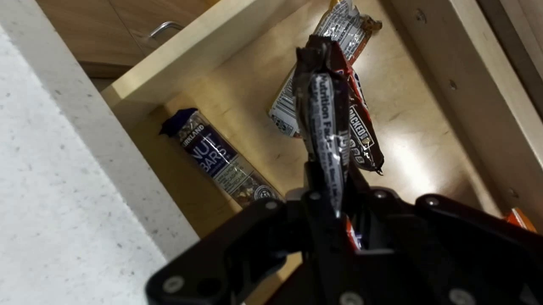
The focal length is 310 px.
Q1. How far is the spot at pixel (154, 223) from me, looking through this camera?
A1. approx. 7 in

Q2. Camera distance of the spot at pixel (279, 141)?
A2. approx. 12 in

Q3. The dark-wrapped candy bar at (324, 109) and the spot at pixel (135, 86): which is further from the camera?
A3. the spot at pixel (135, 86)

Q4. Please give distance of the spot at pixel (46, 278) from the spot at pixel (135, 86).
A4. approx. 5 in

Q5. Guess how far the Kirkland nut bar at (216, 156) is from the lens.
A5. approx. 11 in

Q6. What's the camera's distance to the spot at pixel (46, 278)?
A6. approx. 7 in

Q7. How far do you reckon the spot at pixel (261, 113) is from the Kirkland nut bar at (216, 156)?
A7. approx. 2 in

